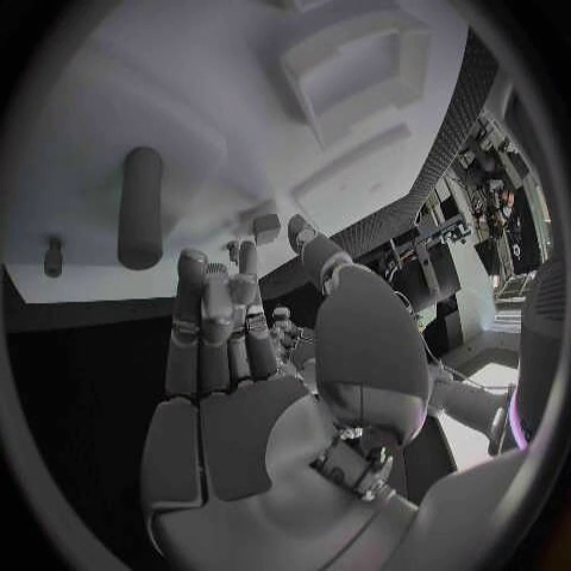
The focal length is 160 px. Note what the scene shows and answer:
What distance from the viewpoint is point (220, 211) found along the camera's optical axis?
11.6cm

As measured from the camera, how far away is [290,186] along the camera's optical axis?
0.120 metres

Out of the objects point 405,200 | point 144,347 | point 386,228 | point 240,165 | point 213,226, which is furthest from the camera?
point 144,347

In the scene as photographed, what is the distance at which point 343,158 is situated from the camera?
106 millimetres

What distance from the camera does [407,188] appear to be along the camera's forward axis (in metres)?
0.180

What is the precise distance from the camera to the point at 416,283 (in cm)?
93.5

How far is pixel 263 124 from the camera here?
0.067m

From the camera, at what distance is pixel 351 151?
0.101m

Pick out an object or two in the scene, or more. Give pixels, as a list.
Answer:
- dark cylinder [142,204]
- small stud [54,253]

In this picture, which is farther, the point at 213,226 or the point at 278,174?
the point at 213,226

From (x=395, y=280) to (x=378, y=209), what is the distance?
3.612 feet

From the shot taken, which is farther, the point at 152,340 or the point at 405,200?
the point at 152,340

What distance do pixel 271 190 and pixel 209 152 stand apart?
0.207 feet

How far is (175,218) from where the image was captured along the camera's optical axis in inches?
3.39

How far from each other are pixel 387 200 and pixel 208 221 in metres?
0.245

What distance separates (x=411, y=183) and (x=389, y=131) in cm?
13.7

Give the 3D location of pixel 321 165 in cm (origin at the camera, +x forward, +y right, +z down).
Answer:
(10.9, 3.2, -7.4)

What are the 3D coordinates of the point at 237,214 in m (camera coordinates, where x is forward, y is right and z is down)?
(0.128, -0.037, -0.048)
